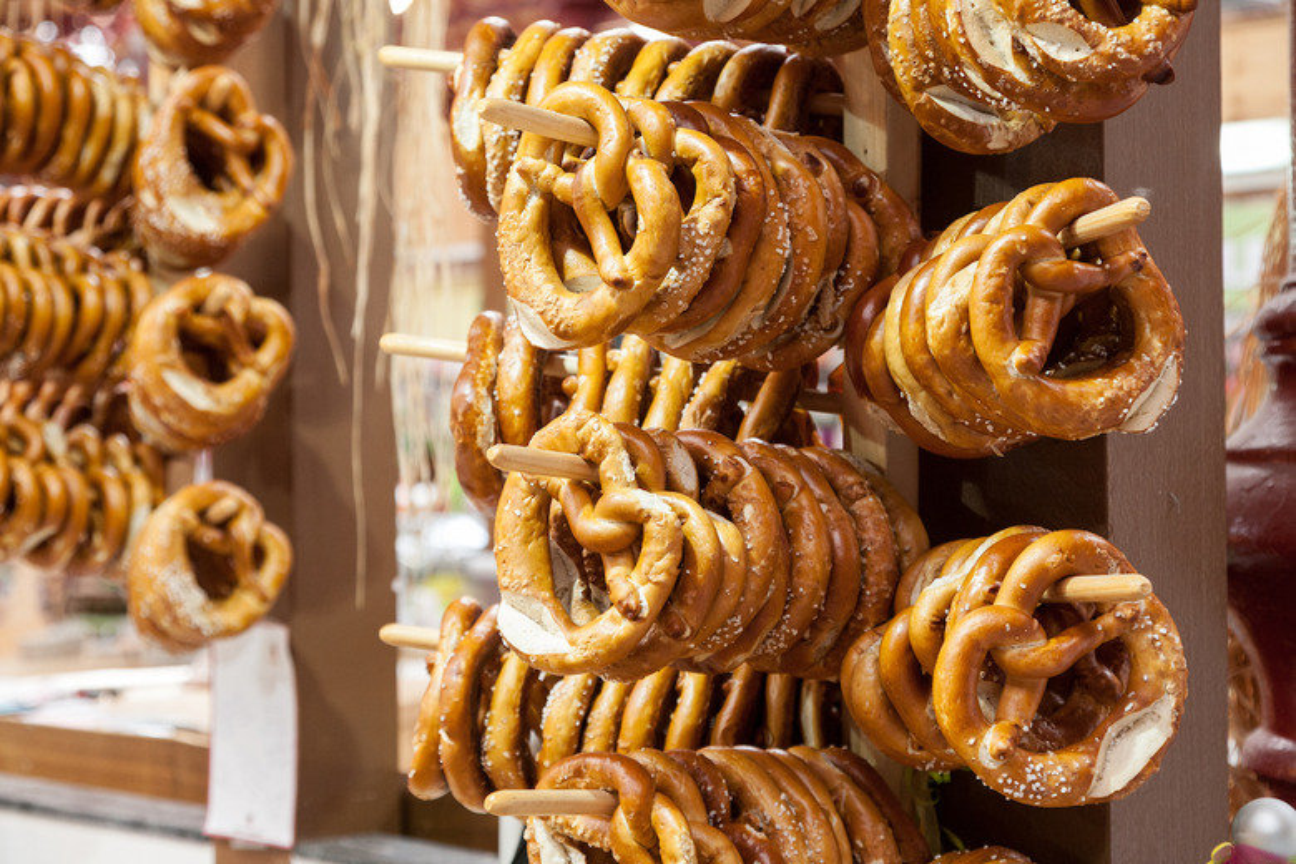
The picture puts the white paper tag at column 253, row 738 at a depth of 180.9 cm.
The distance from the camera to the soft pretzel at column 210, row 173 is 177.3 cm.
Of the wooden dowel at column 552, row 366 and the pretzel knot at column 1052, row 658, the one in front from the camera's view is the pretzel knot.
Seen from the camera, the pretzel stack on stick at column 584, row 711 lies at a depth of 115.8 cm.
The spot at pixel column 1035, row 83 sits 100.1 cm from the camera.
